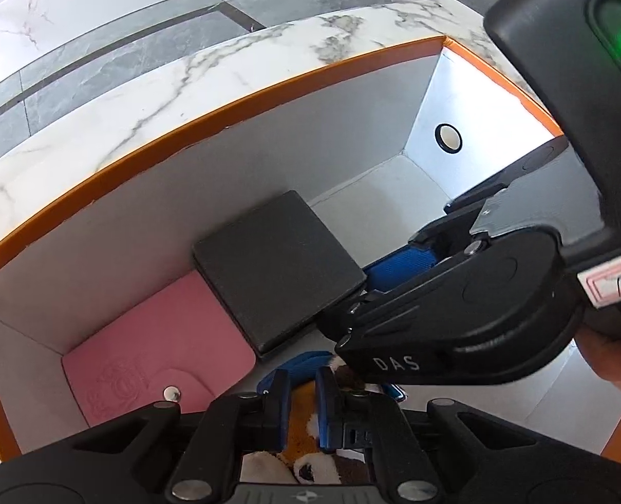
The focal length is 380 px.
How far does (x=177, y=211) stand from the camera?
17.6 cm

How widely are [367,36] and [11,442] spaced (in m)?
0.477

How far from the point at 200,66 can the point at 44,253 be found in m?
0.287

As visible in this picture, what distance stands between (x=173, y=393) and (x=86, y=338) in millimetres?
68

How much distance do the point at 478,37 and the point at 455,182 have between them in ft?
1.075

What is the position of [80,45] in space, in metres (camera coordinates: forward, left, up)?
(1.051, 0.812, 0.765)

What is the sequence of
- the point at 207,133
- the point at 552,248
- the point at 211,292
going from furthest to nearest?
the point at 211,292, the point at 207,133, the point at 552,248

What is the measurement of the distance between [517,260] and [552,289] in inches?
0.62

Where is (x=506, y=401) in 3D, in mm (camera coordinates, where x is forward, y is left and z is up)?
(213, -129, -94)

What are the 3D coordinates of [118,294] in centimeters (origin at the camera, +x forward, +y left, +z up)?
(19.1, 10.5, -2.2)

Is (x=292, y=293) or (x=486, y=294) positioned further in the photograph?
(x=292, y=293)

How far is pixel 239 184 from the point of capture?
19.2 centimetres

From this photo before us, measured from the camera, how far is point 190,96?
32.4cm

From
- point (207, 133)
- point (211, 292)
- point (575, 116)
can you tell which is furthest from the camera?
point (211, 292)

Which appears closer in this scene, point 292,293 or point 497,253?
point 497,253

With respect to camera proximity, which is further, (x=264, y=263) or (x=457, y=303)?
(x=264, y=263)

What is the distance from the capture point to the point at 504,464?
5.9 cm

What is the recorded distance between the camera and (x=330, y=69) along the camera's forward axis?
167 millimetres

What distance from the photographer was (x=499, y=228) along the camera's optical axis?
11.7cm

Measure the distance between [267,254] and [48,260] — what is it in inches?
4.53

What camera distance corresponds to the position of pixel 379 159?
0.910 feet

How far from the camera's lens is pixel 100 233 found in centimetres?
15.1

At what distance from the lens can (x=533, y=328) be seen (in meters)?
0.072
